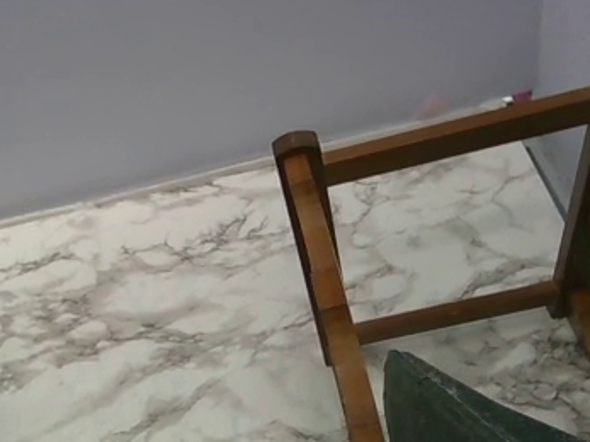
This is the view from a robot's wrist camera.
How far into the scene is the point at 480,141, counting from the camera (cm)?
44.5 centimetres.
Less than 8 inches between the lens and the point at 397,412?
Yes.
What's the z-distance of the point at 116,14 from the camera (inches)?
26.6 inches.
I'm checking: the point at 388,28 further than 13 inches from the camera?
Yes.
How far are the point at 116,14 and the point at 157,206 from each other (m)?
0.229 metres.
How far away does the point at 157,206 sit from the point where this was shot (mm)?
801 millimetres.
